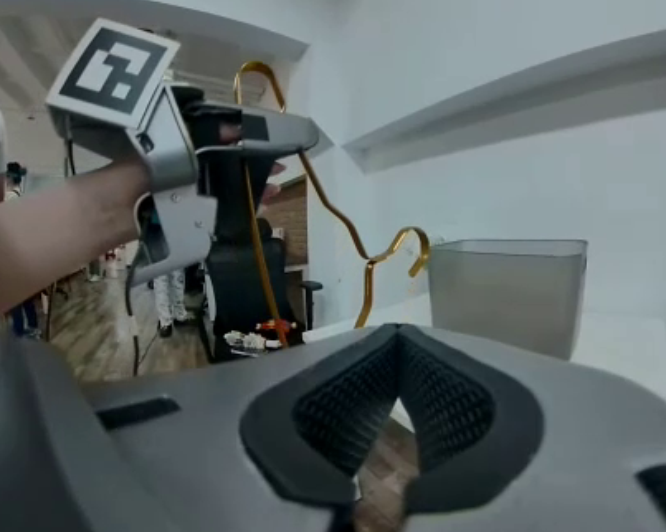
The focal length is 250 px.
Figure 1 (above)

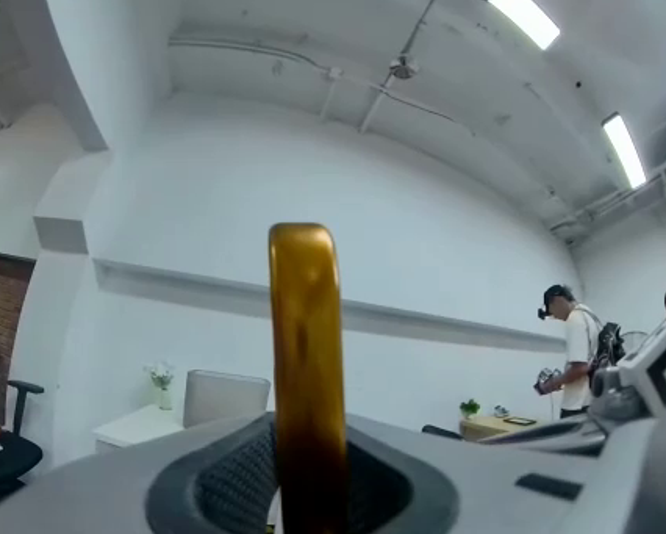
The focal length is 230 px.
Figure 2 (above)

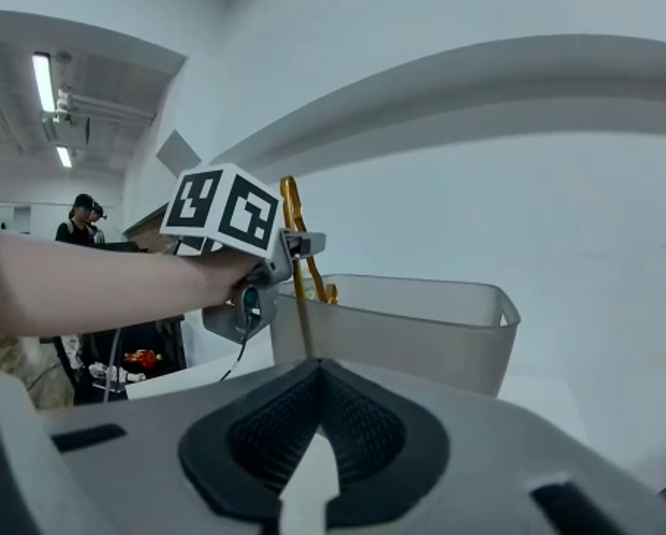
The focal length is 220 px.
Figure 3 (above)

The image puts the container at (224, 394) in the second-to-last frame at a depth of 76.8 centimeters.
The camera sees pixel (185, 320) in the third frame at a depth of 109.0 centimeters.
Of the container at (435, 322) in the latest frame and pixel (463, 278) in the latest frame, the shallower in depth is the container at (435, 322) in the latest frame.
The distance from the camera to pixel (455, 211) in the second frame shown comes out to 209.9 centimeters.
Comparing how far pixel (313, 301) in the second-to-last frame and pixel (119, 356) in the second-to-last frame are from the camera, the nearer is pixel (313, 301) in the second-to-last frame.
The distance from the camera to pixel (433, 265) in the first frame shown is 54.5 centimeters.
